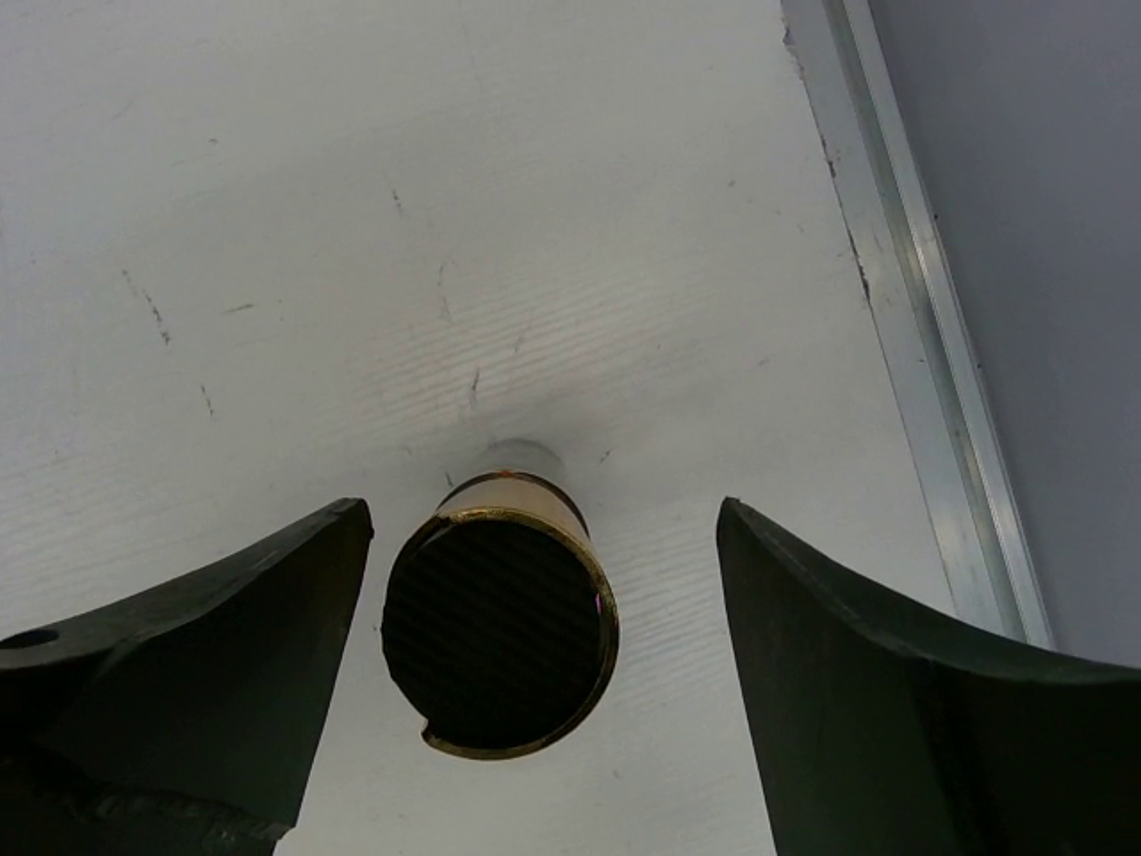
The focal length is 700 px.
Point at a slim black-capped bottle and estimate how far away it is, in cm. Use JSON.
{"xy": [500, 632], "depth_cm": 11.7}
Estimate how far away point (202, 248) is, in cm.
27.6
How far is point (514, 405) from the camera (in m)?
0.286
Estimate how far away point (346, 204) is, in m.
0.278
